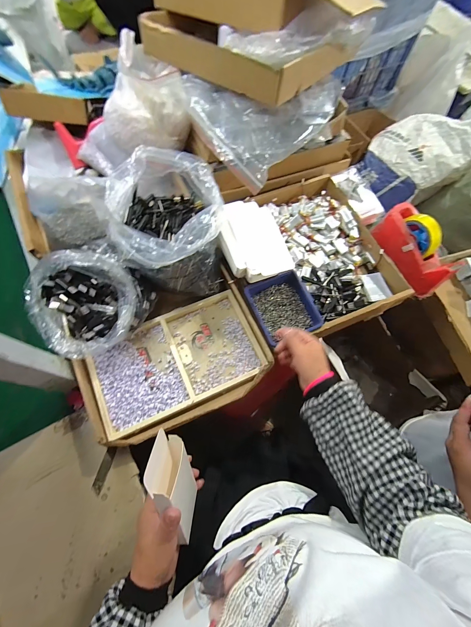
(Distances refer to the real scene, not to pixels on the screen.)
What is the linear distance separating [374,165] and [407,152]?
0.126 metres

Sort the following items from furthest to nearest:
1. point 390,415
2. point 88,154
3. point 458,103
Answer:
point 458,103
point 390,415
point 88,154

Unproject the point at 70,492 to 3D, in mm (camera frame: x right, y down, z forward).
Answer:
(-291, 318, 445)

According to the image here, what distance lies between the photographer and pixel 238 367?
0.533m

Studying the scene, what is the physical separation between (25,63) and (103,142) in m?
0.688

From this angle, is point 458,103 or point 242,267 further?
point 458,103

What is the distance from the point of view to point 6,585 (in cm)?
39.6

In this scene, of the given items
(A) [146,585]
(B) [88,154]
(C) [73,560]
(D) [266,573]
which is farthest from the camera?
(B) [88,154]

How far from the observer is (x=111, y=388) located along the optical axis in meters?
0.501

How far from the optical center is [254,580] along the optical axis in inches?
7.87

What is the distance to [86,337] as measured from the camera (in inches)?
19.73

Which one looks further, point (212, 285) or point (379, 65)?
point (379, 65)

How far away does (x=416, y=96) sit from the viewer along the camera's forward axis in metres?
1.439

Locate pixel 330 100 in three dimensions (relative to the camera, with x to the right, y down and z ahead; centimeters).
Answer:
(21.5, -48.0, 61.6)

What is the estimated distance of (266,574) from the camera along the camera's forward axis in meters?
0.199

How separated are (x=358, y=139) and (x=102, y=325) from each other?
1335mm

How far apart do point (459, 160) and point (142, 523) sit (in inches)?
60.85

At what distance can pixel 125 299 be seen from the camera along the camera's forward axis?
506 mm

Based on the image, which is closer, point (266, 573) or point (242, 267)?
point (266, 573)

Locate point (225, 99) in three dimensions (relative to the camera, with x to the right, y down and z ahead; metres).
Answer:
(-0.021, -0.447, 0.574)

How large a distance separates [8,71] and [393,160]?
1.399 meters

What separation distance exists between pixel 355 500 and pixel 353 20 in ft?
2.759

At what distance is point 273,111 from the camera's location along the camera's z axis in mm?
578
